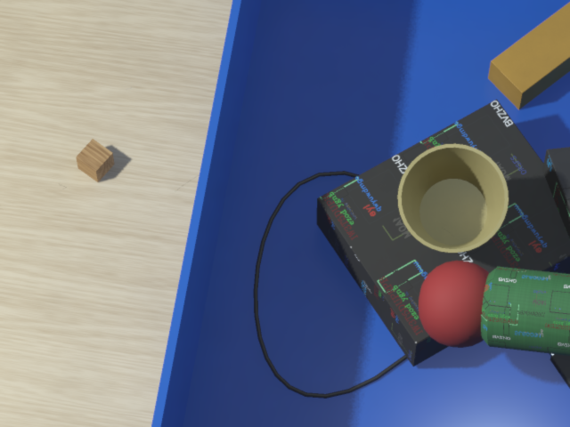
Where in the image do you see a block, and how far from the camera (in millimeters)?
[95, 160], 2054 millimeters

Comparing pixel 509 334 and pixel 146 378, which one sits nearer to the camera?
pixel 509 334

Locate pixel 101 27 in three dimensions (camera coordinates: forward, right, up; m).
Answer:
(2.138, -0.170, 0.173)

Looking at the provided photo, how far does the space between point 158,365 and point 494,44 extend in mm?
437

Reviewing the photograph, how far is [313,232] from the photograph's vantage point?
2047mm

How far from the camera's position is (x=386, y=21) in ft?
7.011

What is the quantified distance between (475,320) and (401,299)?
0.306ft

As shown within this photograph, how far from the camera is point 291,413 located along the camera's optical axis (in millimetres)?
1976

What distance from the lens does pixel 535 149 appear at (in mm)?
2081

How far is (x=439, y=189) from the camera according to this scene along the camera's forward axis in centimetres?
198.1

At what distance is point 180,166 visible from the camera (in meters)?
2.078

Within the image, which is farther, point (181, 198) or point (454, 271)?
point (181, 198)

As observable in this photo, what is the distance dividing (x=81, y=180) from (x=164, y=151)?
7.9 centimetres

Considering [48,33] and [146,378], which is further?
[48,33]

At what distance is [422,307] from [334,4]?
1.221ft

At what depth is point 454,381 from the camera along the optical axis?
78.26 inches

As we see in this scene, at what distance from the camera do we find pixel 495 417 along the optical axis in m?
1.974

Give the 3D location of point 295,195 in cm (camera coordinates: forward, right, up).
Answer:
(206.2, 0.9, 1.6)
